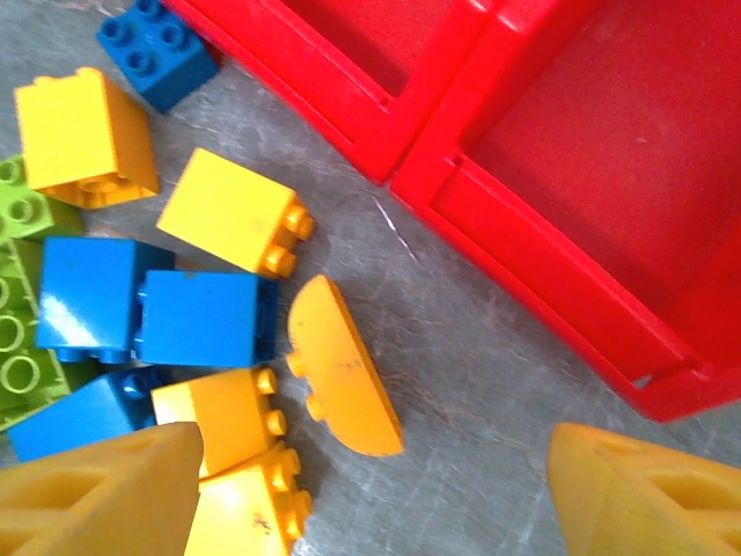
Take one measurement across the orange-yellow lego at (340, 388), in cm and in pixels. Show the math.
Real size ≈ 5.9 cm
Endpoints: (298, 295), (371, 454)
Size in the image = √((371 - 298)² + (454 - 295)²) = 175 px
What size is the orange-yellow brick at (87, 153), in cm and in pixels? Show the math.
Real size ≈ 5.0 cm
Endpoints: (76, 74), (96, 207)
Size in the image = √((96 - 76)² + (207 - 74)²) = 134 px
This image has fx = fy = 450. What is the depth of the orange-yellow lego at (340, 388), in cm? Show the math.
Depth = focal length · real size / size in the image = 450 · 5.9 / 175 = 15.2 cm
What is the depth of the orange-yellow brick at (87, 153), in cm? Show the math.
Depth = focal length · real size / size in the image = 450 · 5.0 / 134 = 16.8 cm
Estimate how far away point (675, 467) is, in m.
0.071
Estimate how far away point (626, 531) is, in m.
0.066
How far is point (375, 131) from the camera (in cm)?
14.2
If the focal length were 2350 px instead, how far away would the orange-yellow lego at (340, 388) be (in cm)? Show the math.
Depth = focal length · real size / size in the image = 2350 · 5.9 / 175 = 79.2 cm
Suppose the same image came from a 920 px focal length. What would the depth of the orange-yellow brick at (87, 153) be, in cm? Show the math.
Depth = focal length · real size / size in the image = 920 · 5.0 / 134 = 34.3 cm
